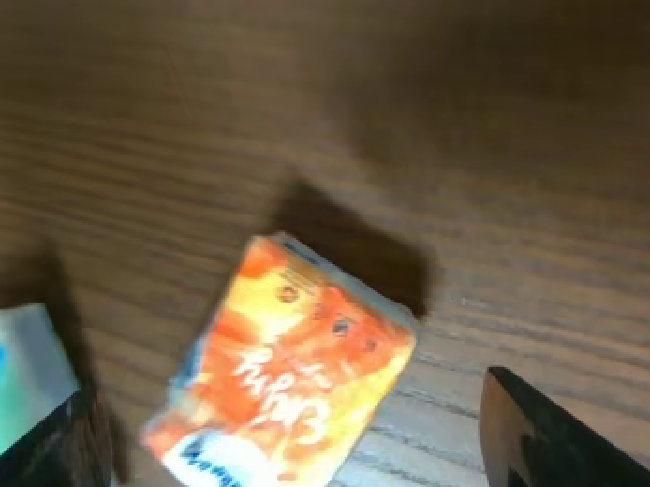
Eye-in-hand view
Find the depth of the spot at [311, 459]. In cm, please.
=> Around 16 cm
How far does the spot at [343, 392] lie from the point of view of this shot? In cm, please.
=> Around 16 cm
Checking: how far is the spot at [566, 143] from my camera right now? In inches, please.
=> Around 7 in
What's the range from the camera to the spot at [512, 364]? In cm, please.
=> Around 18 cm
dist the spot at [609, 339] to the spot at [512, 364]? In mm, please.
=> Around 27 mm
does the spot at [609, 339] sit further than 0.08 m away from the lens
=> Yes
